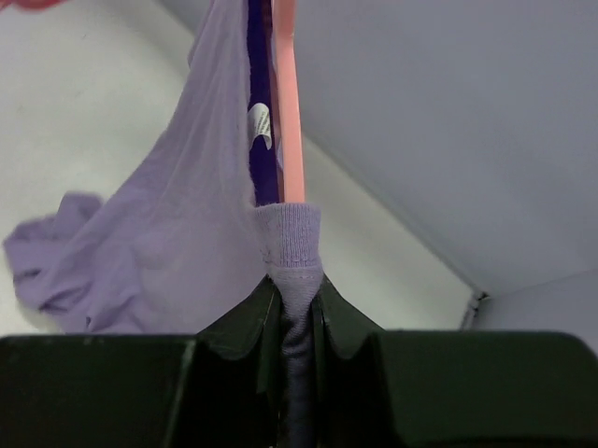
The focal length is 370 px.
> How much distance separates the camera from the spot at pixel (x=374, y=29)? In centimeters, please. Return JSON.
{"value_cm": 59.7}
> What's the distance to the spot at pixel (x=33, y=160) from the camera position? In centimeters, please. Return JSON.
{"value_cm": 54.5}
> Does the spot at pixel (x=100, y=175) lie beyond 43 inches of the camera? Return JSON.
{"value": false}
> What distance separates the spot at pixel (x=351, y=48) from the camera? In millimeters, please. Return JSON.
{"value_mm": 639}
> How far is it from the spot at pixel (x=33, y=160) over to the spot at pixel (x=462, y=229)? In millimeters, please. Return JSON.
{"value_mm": 766}
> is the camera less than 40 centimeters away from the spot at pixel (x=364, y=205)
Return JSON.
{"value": false}
